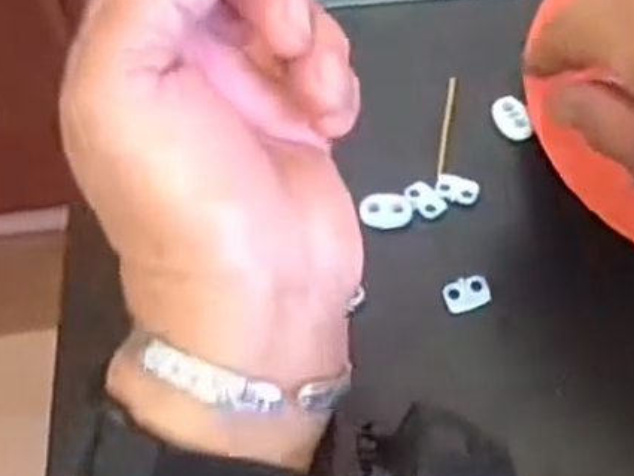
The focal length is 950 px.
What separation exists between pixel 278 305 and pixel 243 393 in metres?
0.022

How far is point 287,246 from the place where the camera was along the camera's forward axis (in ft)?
0.762

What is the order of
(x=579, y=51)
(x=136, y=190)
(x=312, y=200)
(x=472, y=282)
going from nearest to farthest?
(x=136, y=190), (x=312, y=200), (x=579, y=51), (x=472, y=282)

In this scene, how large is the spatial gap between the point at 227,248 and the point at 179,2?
6.2cm

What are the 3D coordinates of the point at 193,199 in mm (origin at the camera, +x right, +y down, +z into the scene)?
(-29, -9, 223)

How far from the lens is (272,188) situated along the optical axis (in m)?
0.236

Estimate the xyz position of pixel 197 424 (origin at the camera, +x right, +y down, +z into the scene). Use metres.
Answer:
(-0.028, 0.044, 0.227)

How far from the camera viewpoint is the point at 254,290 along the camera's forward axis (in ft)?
0.753

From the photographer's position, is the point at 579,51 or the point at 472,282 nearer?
the point at 579,51

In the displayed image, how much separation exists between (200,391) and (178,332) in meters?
0.016

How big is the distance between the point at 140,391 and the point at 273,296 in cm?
3.8

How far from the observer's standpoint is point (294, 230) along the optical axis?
0.236 metres

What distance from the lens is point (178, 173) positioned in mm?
221

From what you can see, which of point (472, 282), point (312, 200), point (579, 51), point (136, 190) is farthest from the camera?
point (472, 282)

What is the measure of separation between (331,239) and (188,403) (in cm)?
5.6

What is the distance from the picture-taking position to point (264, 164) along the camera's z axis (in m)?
0.238

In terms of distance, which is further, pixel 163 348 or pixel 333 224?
pixel 333 224

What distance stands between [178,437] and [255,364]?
2.5 cm

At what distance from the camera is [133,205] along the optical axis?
0.225 m

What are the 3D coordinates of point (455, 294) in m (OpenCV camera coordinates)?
(0.057, 0.023, 0.386)

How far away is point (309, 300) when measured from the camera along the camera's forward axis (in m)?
0.237

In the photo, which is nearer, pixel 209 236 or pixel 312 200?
pixel 209 236

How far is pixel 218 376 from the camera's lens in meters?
0.225
